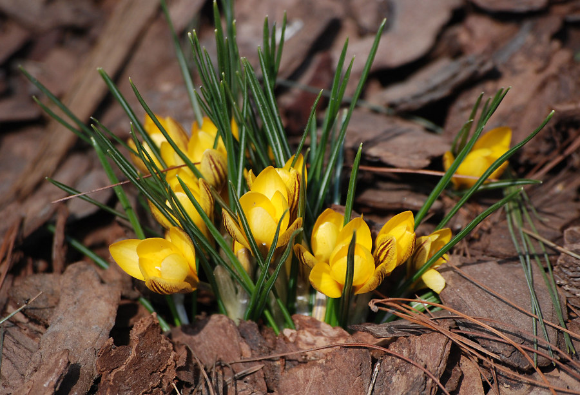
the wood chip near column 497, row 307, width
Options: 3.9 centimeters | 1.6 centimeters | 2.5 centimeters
3.9 centimeters
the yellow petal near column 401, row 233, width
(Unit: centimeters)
1.4 centimeters
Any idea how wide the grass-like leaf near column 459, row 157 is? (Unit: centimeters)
0.3 centimeters
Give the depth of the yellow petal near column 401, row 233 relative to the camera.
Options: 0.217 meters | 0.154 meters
0.217 meters
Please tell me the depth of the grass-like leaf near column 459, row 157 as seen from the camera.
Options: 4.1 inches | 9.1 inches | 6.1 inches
9.1 inches
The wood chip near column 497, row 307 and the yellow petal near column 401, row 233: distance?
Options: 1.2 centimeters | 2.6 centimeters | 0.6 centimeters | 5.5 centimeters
5.5 centimeters
